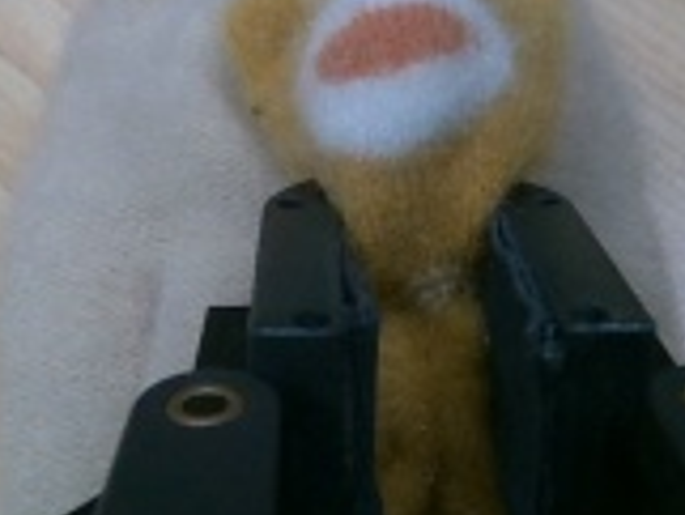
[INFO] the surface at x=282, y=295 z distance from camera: 77 millimetres
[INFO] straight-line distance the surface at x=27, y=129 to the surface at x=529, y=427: 99 millimetres
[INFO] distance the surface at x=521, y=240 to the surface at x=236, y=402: 32 millimetres
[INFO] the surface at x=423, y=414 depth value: 91 millimetres
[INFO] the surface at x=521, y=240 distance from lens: 86 millimetres
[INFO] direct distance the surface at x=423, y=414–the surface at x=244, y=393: 26 millimetres
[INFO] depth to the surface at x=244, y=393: 70 millimetres
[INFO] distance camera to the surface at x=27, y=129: 143 millimetres
